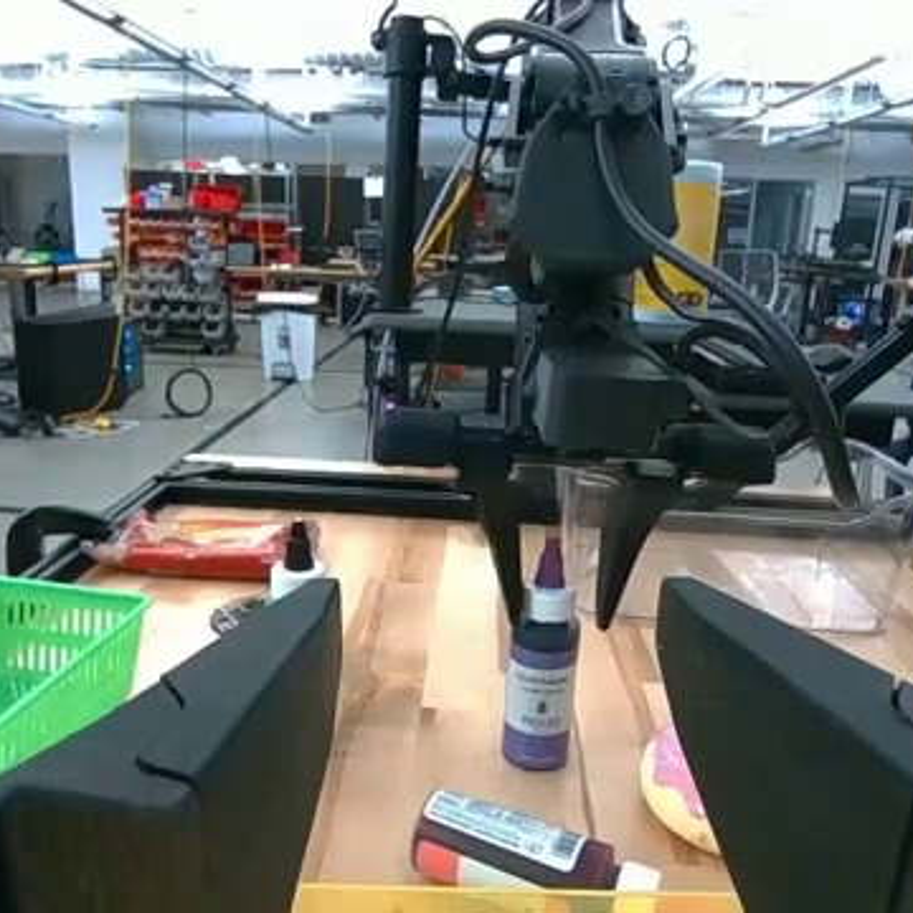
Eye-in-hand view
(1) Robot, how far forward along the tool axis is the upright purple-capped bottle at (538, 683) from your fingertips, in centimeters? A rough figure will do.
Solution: Roughly 24 cm.
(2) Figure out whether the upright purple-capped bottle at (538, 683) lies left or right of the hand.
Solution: That's right.
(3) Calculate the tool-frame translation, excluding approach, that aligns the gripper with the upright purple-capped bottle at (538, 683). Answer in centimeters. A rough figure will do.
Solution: It's 4 cm right and 18 cm down.
